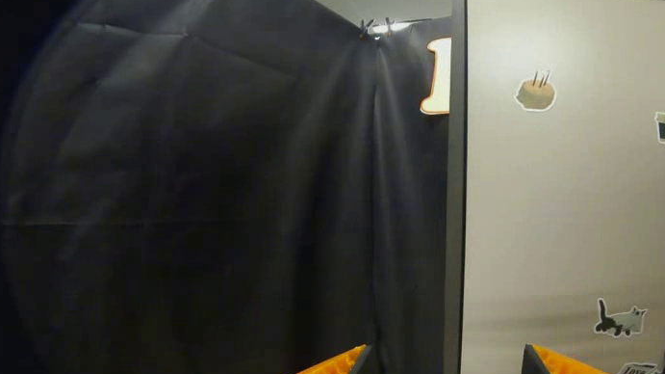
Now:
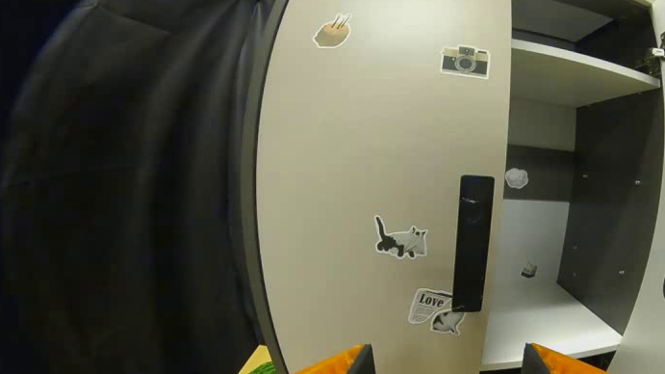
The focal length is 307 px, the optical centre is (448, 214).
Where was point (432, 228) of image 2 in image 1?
[654, 307]
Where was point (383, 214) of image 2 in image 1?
[607, 295]
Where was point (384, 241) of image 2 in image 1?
[604, 322]
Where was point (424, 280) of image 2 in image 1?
[635, 356]
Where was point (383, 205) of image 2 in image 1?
[609, 285]
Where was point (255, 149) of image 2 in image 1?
[464, 224]
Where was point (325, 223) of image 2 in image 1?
[546, 304]
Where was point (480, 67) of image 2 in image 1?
out of view
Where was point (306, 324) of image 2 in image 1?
out of view
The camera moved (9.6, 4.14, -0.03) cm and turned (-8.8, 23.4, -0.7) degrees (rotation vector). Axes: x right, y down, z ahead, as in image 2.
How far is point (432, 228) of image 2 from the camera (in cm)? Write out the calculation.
In image 1: (654, 307)
Lens distortion: too large to triangulate
Depth by eye ≈ 30.0 cm
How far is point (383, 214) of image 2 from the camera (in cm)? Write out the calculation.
In image 1: (607, 295)
Lens distortion: too large to triangulate
Depth by eye ≈ 29.1 cm
